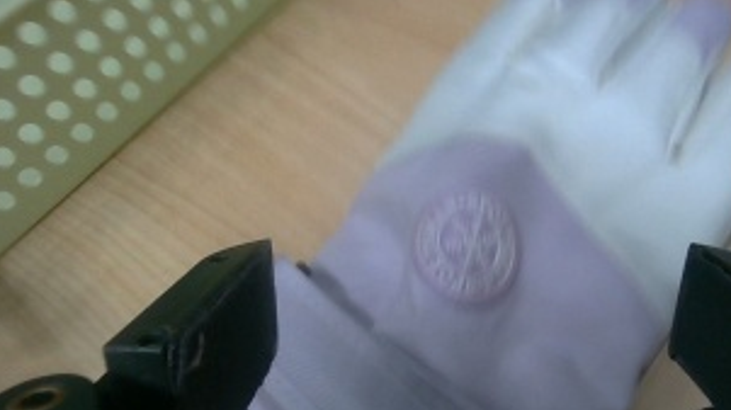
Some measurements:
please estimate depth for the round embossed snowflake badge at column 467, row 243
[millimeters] roughly 134 millimeters
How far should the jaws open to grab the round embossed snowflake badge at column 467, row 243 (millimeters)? roughly 26 millimeters
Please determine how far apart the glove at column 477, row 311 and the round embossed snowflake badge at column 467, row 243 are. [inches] roughly 0.7 inches
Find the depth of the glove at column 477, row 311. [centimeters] roughly 13.2 centimeters
